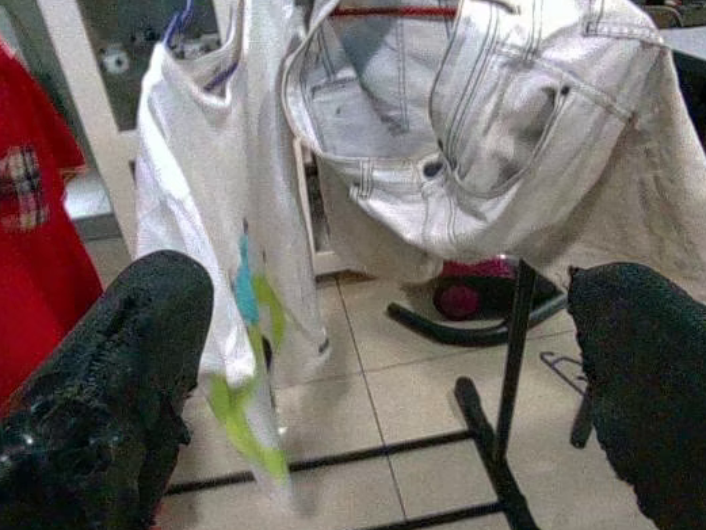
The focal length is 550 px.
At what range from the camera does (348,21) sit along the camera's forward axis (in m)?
0.562

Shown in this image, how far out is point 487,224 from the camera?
531 mm

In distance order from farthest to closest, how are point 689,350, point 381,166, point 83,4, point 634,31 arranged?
point 83,4, point 381,166, point 634,31, point 689,350

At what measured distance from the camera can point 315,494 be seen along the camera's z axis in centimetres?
97.2

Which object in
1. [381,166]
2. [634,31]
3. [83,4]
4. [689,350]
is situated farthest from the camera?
[83,4]

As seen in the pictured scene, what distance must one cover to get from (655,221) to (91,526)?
0.592 meters

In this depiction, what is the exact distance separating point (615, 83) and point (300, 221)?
0.392m

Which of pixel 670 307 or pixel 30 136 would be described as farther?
pixel 30 136

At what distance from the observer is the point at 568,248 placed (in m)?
0.626

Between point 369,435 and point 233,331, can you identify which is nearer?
point 233,331

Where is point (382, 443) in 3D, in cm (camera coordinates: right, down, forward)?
(5.5, 32.9, 102.7)

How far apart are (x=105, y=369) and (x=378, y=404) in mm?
1063

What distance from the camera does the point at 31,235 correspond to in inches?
25.12

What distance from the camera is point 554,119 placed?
18.12 inches

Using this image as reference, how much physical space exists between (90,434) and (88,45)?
1104mm

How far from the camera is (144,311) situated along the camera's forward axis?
7.7 cm

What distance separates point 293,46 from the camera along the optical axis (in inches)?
22.46

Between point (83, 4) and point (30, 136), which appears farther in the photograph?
point (83, 4)

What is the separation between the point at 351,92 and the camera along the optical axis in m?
0.601

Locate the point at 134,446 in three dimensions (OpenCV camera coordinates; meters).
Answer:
(-0.028, 0.023, 0.071)

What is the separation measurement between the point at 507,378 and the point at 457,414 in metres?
0.259

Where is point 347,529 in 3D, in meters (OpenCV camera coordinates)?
(-0.008, 0.432, 0.920)

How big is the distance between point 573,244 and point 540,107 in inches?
8.60
